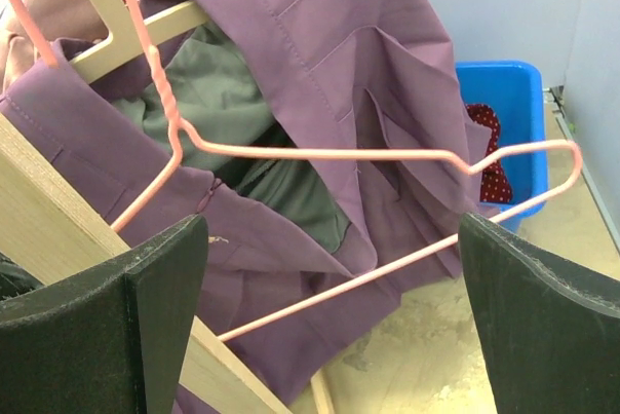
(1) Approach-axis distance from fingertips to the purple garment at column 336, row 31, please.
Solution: 0.202m
